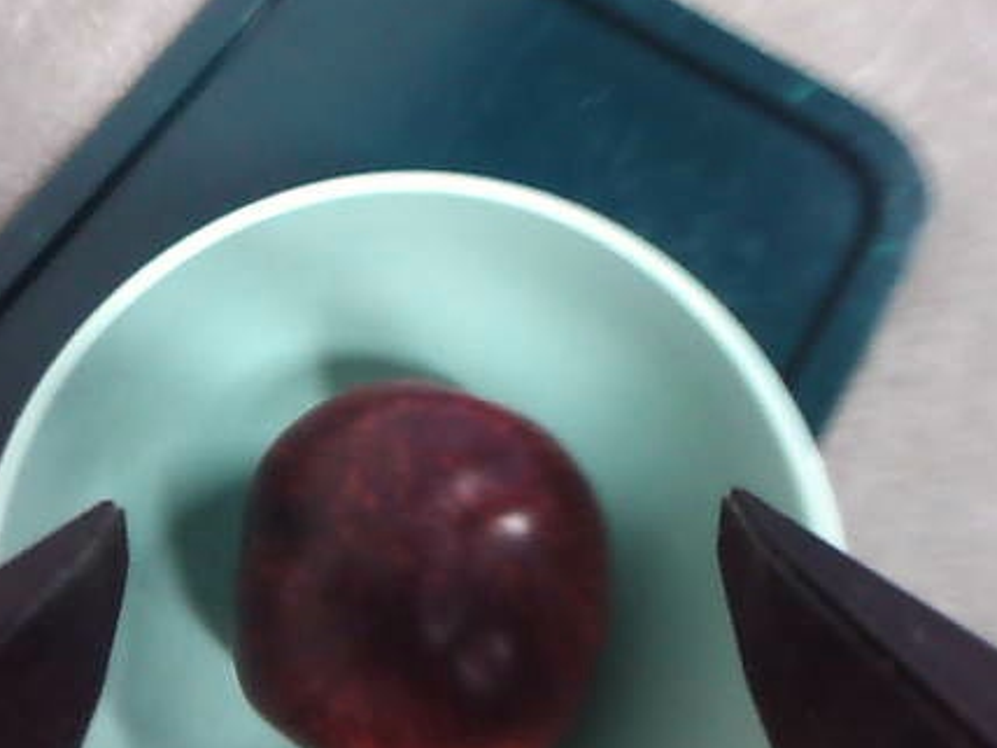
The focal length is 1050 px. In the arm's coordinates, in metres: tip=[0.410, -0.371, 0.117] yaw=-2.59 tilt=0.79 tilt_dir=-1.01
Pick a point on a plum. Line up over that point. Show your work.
Plum: at (427, 588)
Going straight down, the gripper lands at: (437, 564)
Gap right in the picture ≈ -0.001 m
Gap up in the picture ≈ -0.003 m
Picture right, in the arm's axes = (cos(yaw), sin(yaw)) = (cos(-2.59), sin(-2.59)) = (-0.852, -0.524)
Picture up, in the arm's axes = (-sin(yaw), cos(yaw)) = (0.524, -0.852)
Move = gap right * picture right + gap up * picture up = -0.001 * (-0.852, -0.524) + (-0.003) * (0.524, -0.852) = (-0.001, 0.003) m
New position = tip + move = (0.410, -0.371) + (-0.001, 0.003) = (0.409, -0.368) m
Distance to move = sqrt((-0.001)^2 + 0.003^2) = 0.003 m
Lined up already (within 0.02 m)? 0.003 < 0.02, so yes
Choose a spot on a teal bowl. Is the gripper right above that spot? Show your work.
Teal bowl: at (644, 367)
Going straight down, the gripper lands at: (437, 564)
Gap right in the picture ≈ 0.037 m
Gap up in the picture ≈ 0.038 m
Picture right, in the arm's axes = (cos(yaw), sin(yaw)) = (cos(-2.59), sin(-2.59)) = (-0.852, -0.524)
Picture up, in the arm's axes = (-sin(yaw), cos(yaw)) = (0.524, -0.852)
Move = gap right * picture right + gap up * picture up = 0.037 * (-0.852, -0.524) + 0.038 * (0.524, -0.852) = (-0.012, -0.052) m
New position = tip + move = (0.410, -0.371) + (-0.012, -0.052) = (0.398, -0.423) m
Distance to move = sqrt((-0.012)^2 + (-0.052)^2) = 0.053 m
Lined up (within 0.02 m)? 0.053 >= 0.02, so no
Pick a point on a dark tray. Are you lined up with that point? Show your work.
Dark tray: at (481, 38)
Going straight down, the gripper lands at: (437, 564)
Gap right in the picture ≈ 0.012 m
Gap up in the picture ≈ 0.130 m
Picture right, in the arm's axes = (cos(yaw), sin(yaw)) = (cos(-2.59), sin(-2.59)) = (-0.852, -0.524)
Picture up, in the arm's axes = (-sin(yaw), cos(yaw)) = (0.524, -0.852)
Move = gap right * picture right + gap up * picture up = 0.012 * (-0.852, -0.524) + 0.130 * (0.524, -0.852) = (0.058, -0.117) m
New position = tip + move = (0.410, -0.371) + (0.058, -0.117) = (0.468, -0.488) m
Distance to move = sqrt(0.058^2 + (-0.117)^2) = 0.131 m
Lined up (within 0.02 m)? 0.131 >= 0.02, so no
